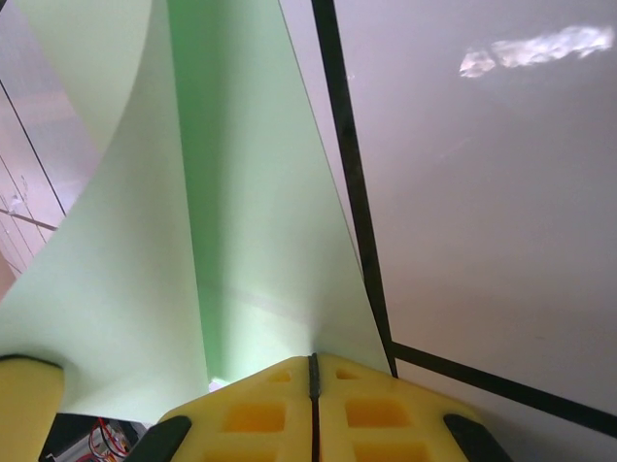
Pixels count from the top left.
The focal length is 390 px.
What distance separates point (434, 321) from the camera?
A. 3.8 centimetres
B. 2.3 centimetres
C. 6.4 centimetres
C.
Can you tell me whether point (394, 247) or point (95, 433) is closer to the camera?
A. point (95, 433)
B. point (394, 247)
B.
Can you tell how far point (65, 229) is from the camera?
A. 4.1 centimetres
B. 13.9 centimetres
C. 2.2 centimetres
D. 7.6 centimetres
D.
Estimate how far from the lens point (254, 234) is.
A. 38.1 centimetres
B. 79.3 centimetres
C. 18.3 centimetres
D. 8.8 centimetres
D.
Is the gap between the camera and point (296, 298) smaller than 4 centimetres?
A. No
B. Yes
A.
Depth reading at point (426, 394)?
A. 2.8 centimetres
B. 4.4 centimetres
C. 6.9 centimetres
D. 1.8 centimetres
C.
what's the real distance point (95, 433) to point (434, 321)
A. 109.1 centimetres
B. 50.6 centimetres
B.
how far is point (426, 394) from point (65, 229) in real life
A. 7.6 centimetres
B. 4.4 centimetres
A.
